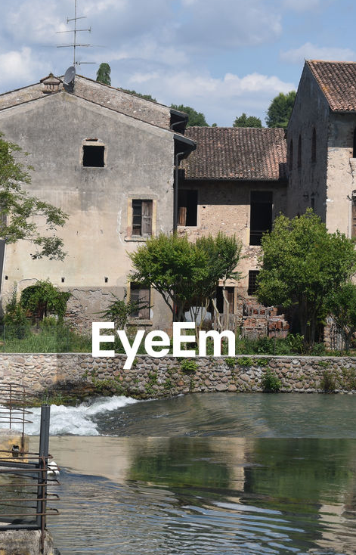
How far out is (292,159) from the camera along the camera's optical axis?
48.7 m

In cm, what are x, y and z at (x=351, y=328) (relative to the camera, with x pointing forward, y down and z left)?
(4086, 192, -651)

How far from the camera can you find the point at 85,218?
141 feet

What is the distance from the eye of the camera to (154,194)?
141 feet

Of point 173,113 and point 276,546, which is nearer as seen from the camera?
point 276,546

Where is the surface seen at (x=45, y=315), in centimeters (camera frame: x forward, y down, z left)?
(4155, 147, 509)

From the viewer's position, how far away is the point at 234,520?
1706cm

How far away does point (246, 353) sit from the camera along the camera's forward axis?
39267 millimetres

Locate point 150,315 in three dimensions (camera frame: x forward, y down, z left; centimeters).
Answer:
(4256, 150, 107)

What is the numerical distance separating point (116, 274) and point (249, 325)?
5.61m

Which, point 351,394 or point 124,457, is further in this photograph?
point 351,394

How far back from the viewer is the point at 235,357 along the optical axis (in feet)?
123

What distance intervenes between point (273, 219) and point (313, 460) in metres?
24.3

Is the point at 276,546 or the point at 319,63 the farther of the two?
the point at 319,63

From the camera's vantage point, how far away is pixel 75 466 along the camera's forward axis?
2290 cm

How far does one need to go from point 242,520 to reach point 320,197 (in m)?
27.8

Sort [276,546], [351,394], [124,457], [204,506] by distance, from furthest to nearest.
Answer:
[351,394] → [124,457] → [204,506] → [276,546]

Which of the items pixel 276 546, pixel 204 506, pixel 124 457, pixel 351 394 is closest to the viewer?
pixel 276 546

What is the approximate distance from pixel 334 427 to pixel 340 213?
1436 centimetres

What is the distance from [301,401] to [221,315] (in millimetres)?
6881

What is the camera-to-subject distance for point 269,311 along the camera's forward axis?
42.6m

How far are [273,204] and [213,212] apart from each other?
9.62 ft

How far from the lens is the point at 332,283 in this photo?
39.9 meters
